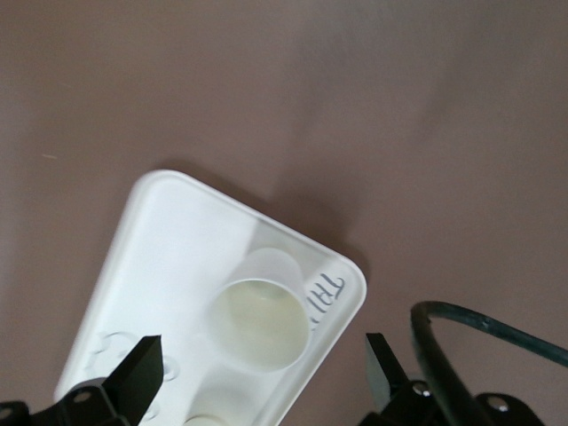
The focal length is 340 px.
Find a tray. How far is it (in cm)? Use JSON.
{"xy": [160, 240], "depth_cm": 31.2}
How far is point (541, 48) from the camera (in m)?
0.25
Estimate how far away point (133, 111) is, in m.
0.28
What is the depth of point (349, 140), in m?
0.28
